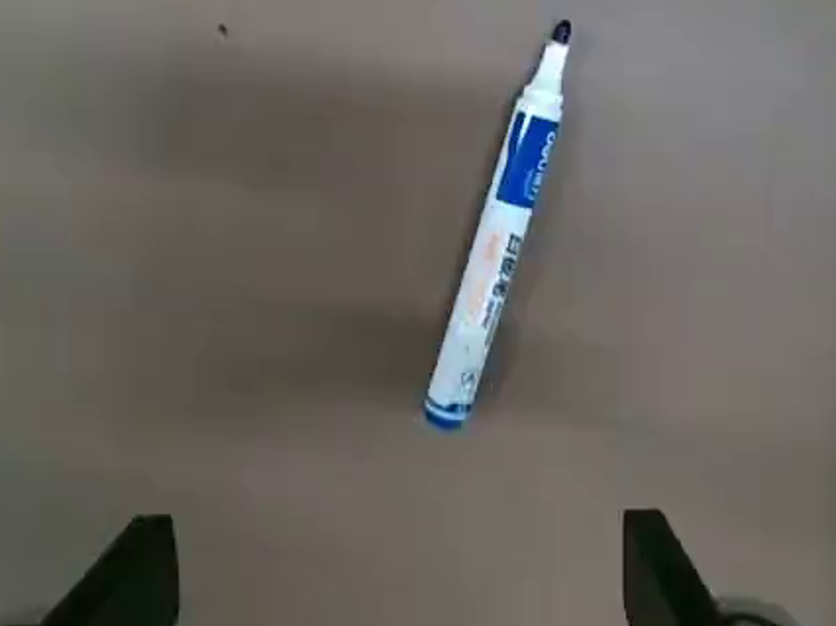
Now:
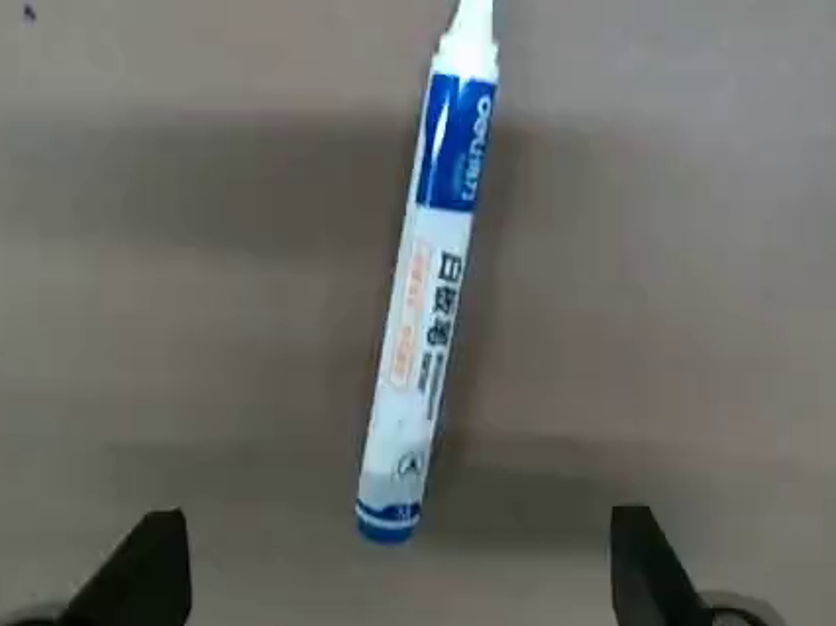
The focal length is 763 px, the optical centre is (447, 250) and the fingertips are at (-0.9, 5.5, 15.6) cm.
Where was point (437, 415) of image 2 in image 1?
[492, 341]
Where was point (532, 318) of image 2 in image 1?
[563, 283]
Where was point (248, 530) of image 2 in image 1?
[342, 413]
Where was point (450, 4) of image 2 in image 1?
[532, 65]
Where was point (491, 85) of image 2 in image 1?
[556, 123]
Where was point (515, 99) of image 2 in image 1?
[572, 134]
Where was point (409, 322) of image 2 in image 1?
[481, 278]
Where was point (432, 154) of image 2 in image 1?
[510, 167]
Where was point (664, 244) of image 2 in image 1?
[661, 243]
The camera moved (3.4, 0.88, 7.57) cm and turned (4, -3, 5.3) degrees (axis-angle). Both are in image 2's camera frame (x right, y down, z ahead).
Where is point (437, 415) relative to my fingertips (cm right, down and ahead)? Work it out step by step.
In image 1: (492, 341)
Lens distortion: small
With the camera's turn undone = (492, 341) rotated by (-4, 3, -5.3) degrees = (544, 390)
Shift in x = 544 - 437 = 107 px
Pixels from centre = 544 - 447 = 97 px
Depth = (focal length × move right - pixels from centre × move ahead) / shift = (763 × 3.4 - 97 × 7.57) / 107 = (2594.2 - 734.29) / 107 = 1859.91 / 107 = 17.4 cm
Right of the camera = (x - centre x) × depth / focal length = (437 - 447) × 17.4 / 763 = -0.2 cm
Down from the camera = (y - centre y) × depth / focal length = (415 - 250) × 17.4 / 763 = 3.8 cm
From the fingertips = (right, down, depth) - fingertips = (-0.2, 3.8, 17.4) - (-0.9, 5.5, 15.6) = (0.7, -1.7, 1.8) cm
Between the fingers? no
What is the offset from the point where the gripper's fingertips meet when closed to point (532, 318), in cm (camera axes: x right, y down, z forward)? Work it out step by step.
In image 1: (563, 283)
Lens distortion: small
With the camera's turn undone = (563, 283) rotated by (-4, 3, -5.3) degrees = (610, 324)
Shift in x = 610 - 532 = 78 px
Pixels from centre = 610 - 447 = 163 px
Depth = (focal length × move right - pixels from centre × move ahead) / shift = (763 × 3.4 - 163 × 7.57) / 78 = (2594.2 - 1233.91) / 78 = 1360.29 / 78 = 17.4 cm
Right of the camera = (x - centre x) × depth / focal length = (532 - 447) × 17.4 / 763 = 1.9 cm
Down from the camera = (y - centre y) × depth / focal length = (318 - 250) × 17.4 / 763 = 1.6 cm
From the fingertips = (right, down, depth) - fingertips = (1.9, 1.6, 17.4) - (-0.9, 5.5, 15.6) = (2.8, -3.9, 1.8) cm
Between the fingers? no
